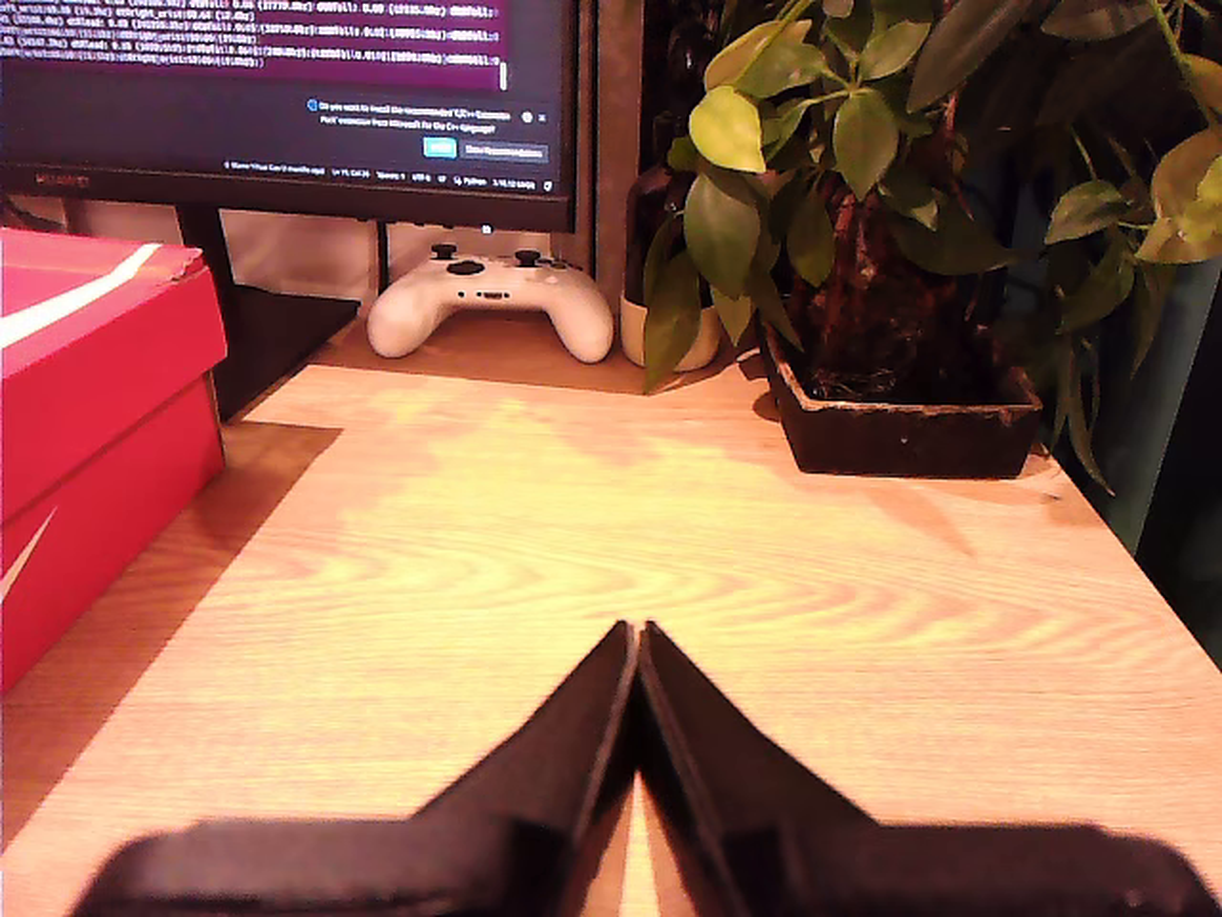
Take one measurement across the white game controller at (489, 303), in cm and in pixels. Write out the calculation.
Real size ≈ 15.2 cm
Edge pixels: (377, 300), (608, 307)
Apparent size = √((608 − 377)² + (307 − 300)²) = 231 px
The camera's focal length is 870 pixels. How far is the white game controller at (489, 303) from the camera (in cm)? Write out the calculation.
Depth = focal length × real size ÷ apparent size = 870 × 15.2 ÷ 231 = 57.2 cm
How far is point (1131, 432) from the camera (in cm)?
49.8
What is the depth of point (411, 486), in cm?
44.2
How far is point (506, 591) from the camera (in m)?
0.370
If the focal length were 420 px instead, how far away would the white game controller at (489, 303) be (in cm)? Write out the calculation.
Depth = focal length × real size ÷ apparent size = 420 × 15.2 ÷ 231 = 27.6 cm
